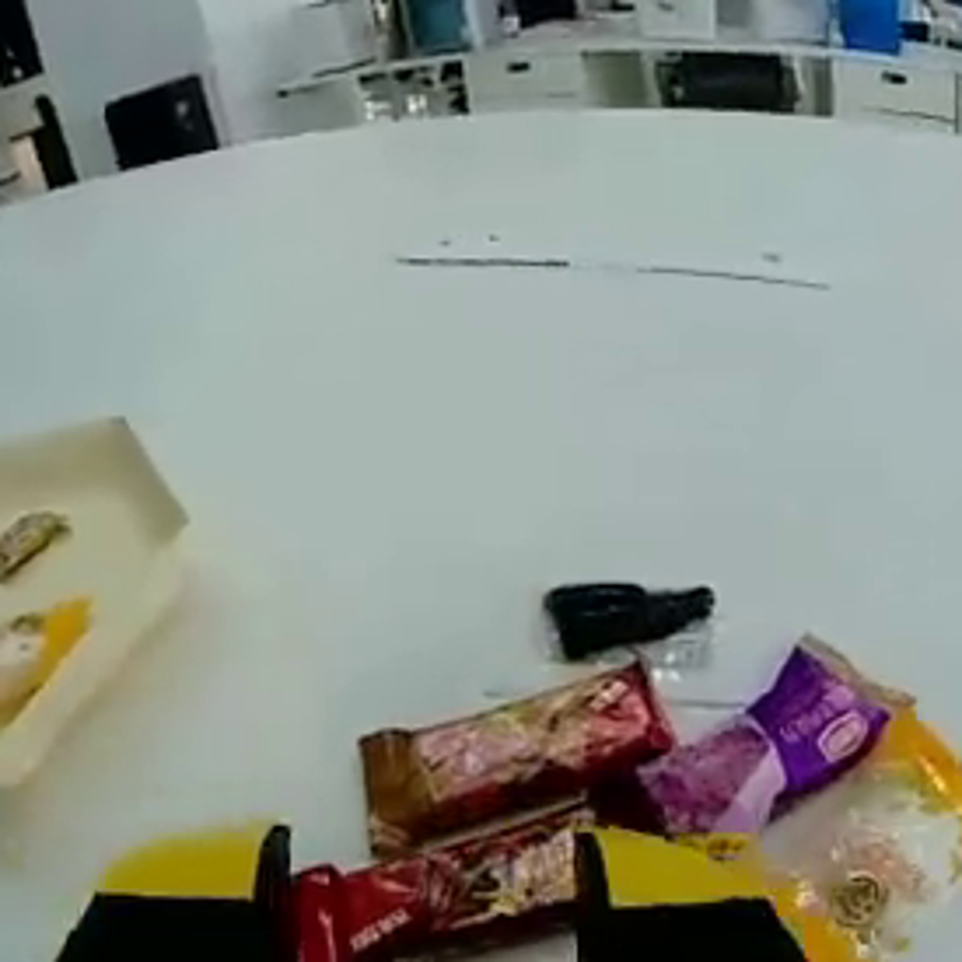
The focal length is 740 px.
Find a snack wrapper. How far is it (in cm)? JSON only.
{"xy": [536, 750], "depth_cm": 18.1}
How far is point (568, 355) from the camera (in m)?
0.36
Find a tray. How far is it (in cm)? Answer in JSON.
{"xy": [117, 557], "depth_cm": 28.5}
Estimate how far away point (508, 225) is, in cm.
53.8
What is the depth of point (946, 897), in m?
0.12
